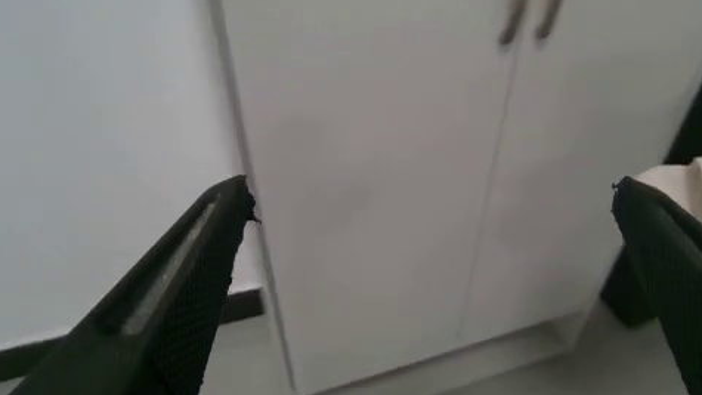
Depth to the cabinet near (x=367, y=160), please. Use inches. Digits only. 15.4
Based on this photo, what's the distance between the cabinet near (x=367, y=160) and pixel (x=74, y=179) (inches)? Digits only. 15.6
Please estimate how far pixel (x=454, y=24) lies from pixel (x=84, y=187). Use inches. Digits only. 19.1
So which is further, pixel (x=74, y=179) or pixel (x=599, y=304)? pixel (x=599, y=304)
